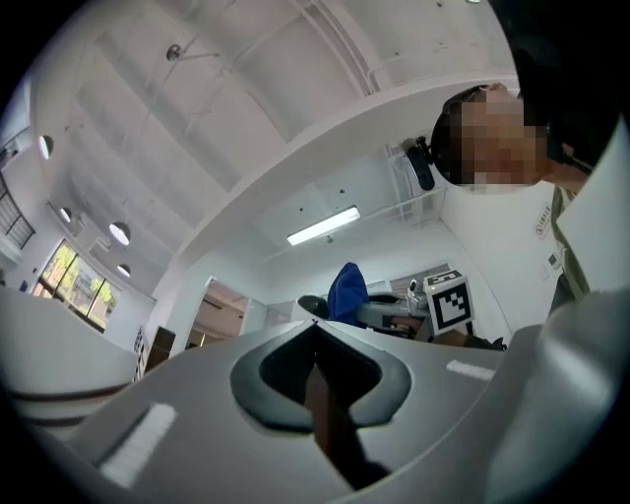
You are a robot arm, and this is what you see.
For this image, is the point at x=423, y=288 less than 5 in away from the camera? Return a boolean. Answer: false
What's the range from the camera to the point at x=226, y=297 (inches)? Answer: 146.3 in or so.
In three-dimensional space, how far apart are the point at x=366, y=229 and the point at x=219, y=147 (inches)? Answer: Around 121.8 in, point to point.
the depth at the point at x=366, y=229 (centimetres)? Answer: Looks like 305.1 cm.
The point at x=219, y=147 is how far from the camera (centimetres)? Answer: Close to 177.3 cm.
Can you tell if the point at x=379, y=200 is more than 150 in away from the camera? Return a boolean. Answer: false
